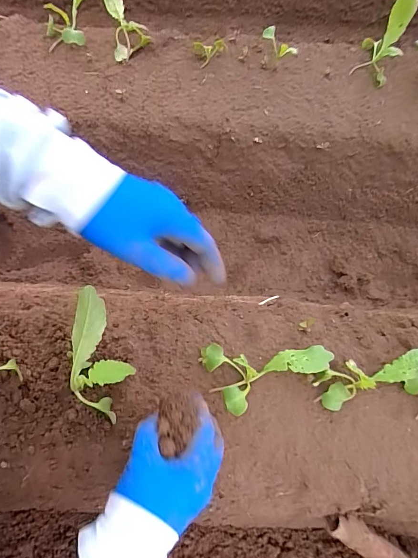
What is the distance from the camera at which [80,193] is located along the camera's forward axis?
242 mm

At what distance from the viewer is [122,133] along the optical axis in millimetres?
557

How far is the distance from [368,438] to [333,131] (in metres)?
0.43

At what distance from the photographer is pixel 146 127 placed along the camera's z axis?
0.55 metres

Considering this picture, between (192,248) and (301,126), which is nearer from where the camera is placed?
(192,248)

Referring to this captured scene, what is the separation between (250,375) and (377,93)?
19.58 inches

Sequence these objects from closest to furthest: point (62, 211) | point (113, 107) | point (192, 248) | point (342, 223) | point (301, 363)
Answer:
point (62, 211), point (192, 248), point (301, 363), point (113, 107), point (342, 223)

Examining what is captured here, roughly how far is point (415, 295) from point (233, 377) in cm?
40.0

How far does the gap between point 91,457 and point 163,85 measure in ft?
1.79

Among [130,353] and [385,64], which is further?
[385,64]

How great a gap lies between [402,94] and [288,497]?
2.030ft

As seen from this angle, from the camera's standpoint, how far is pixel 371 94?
584mm

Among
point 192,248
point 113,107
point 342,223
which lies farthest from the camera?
point 342,223

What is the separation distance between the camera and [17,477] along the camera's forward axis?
373 mm

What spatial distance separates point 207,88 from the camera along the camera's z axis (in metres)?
0.58

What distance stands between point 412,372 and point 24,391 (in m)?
0.43

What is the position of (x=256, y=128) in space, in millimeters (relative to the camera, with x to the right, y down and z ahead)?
(73, -229, 555)

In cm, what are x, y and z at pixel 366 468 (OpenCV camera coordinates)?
(17.4, 21.0, 38.7)

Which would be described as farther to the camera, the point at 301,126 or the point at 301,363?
the point at 301,126

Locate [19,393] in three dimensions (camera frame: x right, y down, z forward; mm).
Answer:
(-211, 128, 383)

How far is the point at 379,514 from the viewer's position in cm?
39.0

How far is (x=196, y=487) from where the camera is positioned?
11.01 inches

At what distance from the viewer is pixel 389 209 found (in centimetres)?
63.3
